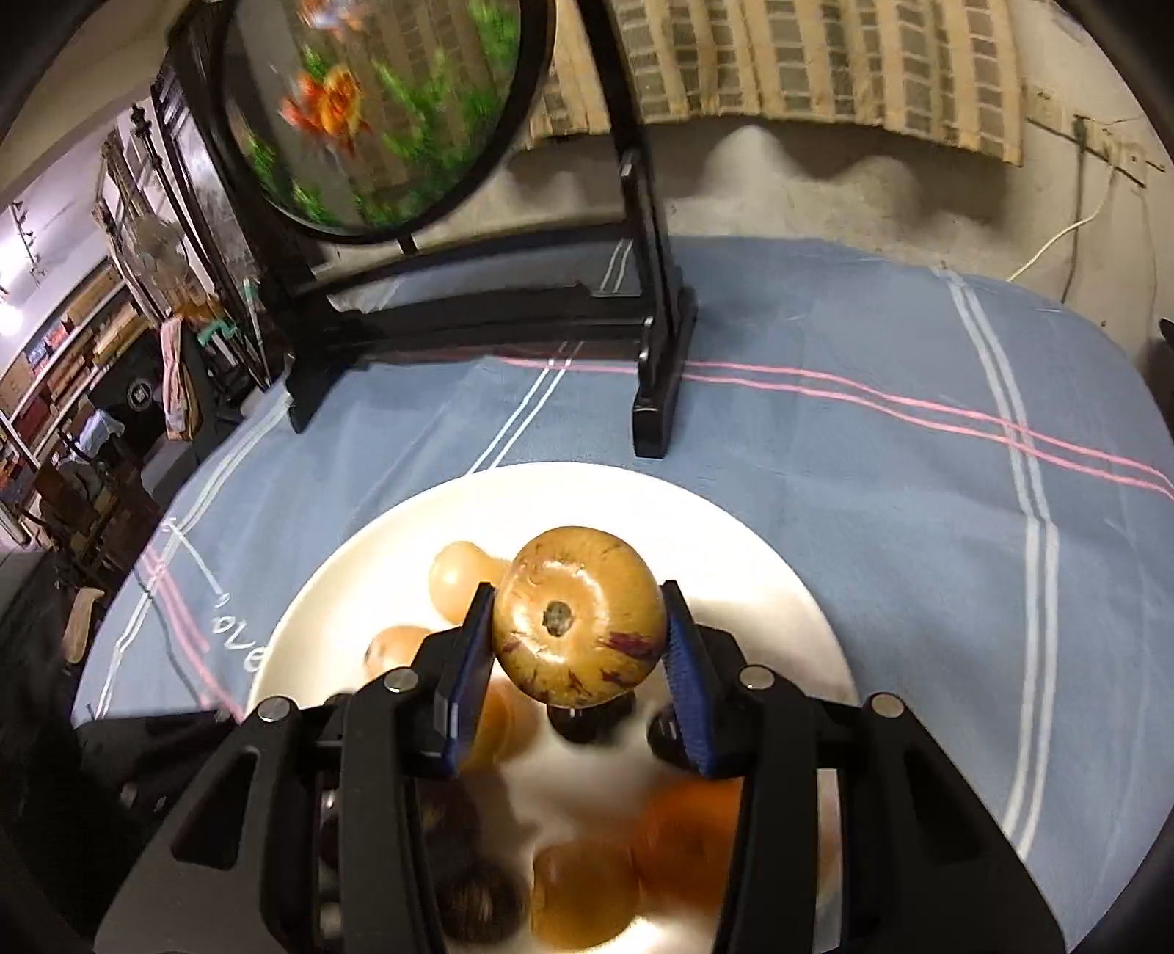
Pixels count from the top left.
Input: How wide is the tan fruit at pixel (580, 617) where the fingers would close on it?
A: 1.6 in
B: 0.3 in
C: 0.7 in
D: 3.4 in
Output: A
